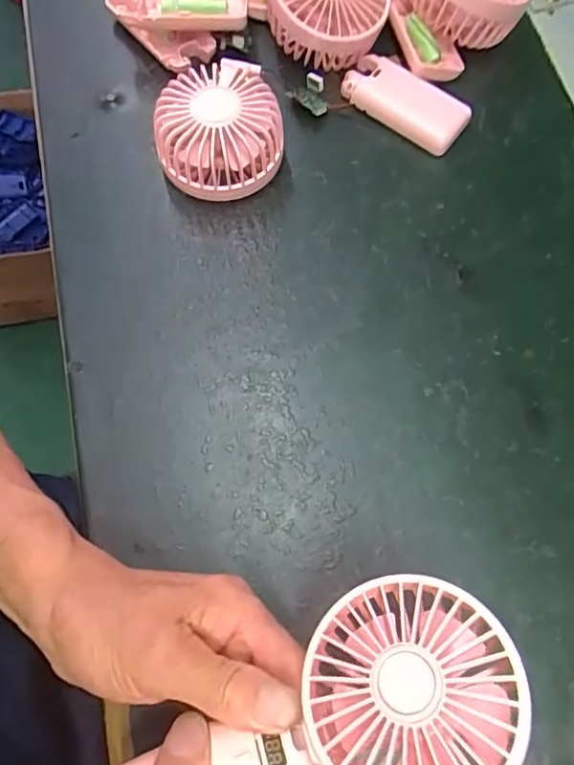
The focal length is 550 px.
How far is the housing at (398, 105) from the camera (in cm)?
40.0
